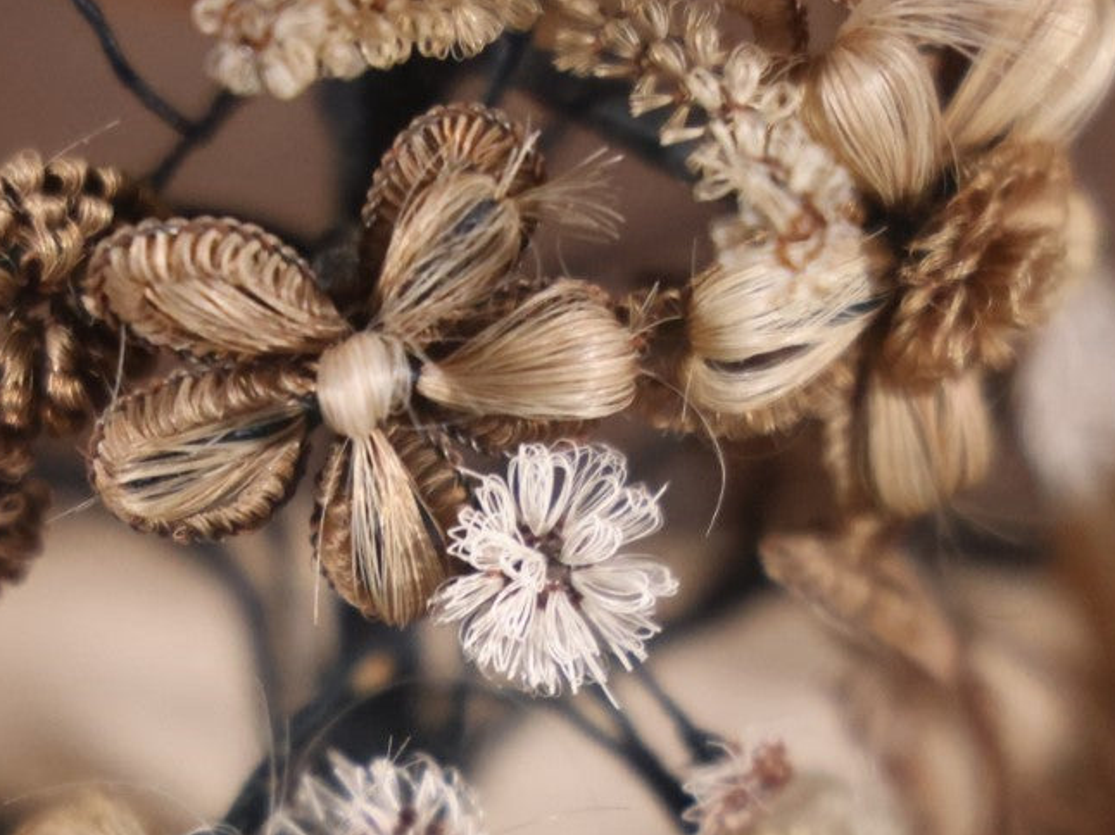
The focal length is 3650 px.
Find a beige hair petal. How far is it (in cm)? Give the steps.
Pixel: (214, 290)
Edges: (94, 263), (349, 328)
Size in the image = √((349 − 94)² + (328 − 263)²) = 263 px
True size ≈ 1.7 cm
Distance from the camera = focal length × true size ÷ size in the image = 3650 × 1.7 ÷ 263 = 23.6 cm
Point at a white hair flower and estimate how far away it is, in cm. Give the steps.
Pixel: (554, 568)
Edges: (530, 690), (582, 444)
Size in the image = √((582 − 530)² + (690 − 444)²) = 251 px
True size ≈ 1.6 cm
Distance from the camera = focal length × true size ÷ size in the image = 3650 × 1.6 ÷ 251 = 23.3 cm
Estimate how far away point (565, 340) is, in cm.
23.3
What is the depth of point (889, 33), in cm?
24.0
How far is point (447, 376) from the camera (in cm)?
23.6
